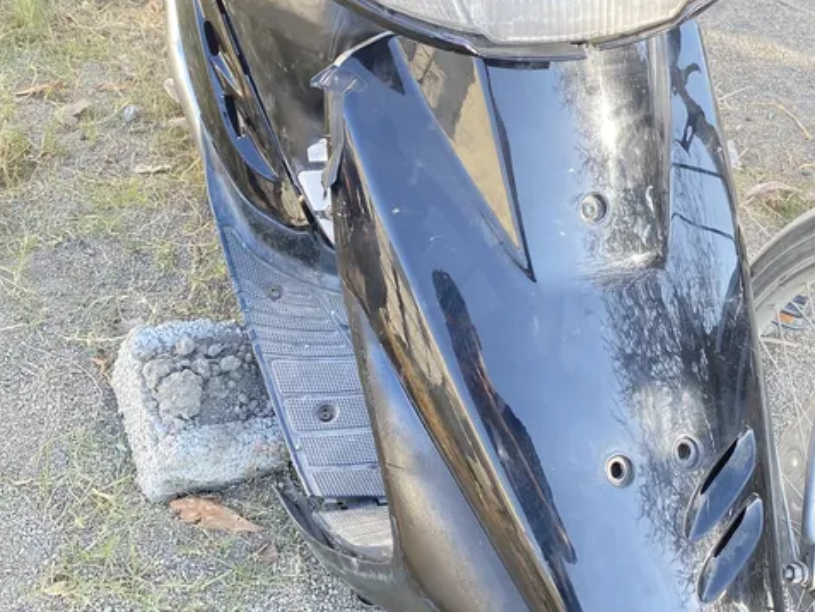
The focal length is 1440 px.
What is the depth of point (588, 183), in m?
1.150
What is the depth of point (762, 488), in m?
1.138
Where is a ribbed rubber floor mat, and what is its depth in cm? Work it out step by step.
Pixel: (310, 375)
Edges: (228, 228), (388, 532)
Span in pixels = sqrt((388 - 228)^2 + (532 - 228)^2) = 344 px
Real span ≈ 34.8 cm
Depth = focal length * real span / span in pixels = 1440 * 34.8 / 344 = 145.7 cm
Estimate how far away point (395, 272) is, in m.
1.135
